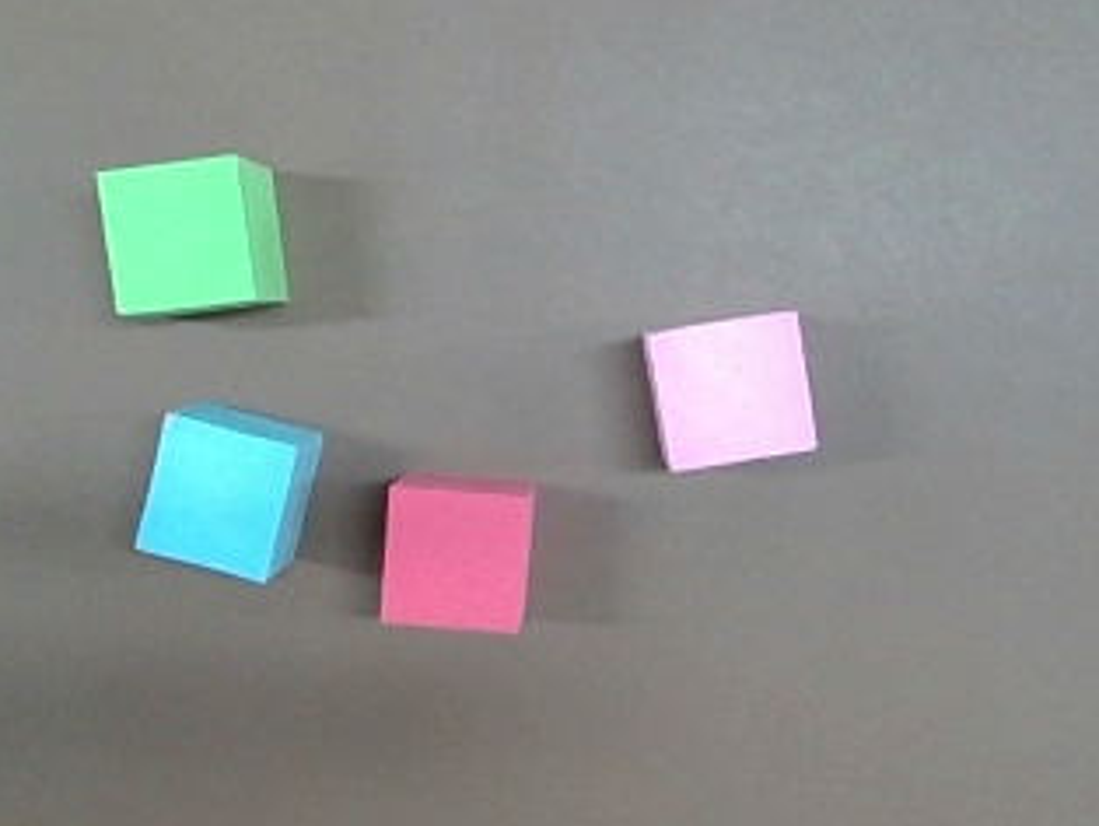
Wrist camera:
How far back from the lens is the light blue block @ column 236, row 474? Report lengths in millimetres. 573 millimetres
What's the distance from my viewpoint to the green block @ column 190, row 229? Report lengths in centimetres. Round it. 56 centimetres
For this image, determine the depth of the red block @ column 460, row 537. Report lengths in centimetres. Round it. 58 centimetres
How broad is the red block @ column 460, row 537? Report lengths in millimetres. 61 millimetres
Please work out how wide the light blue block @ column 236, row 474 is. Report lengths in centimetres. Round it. 6 centimetres
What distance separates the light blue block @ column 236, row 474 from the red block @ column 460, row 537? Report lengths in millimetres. 98 millimetres
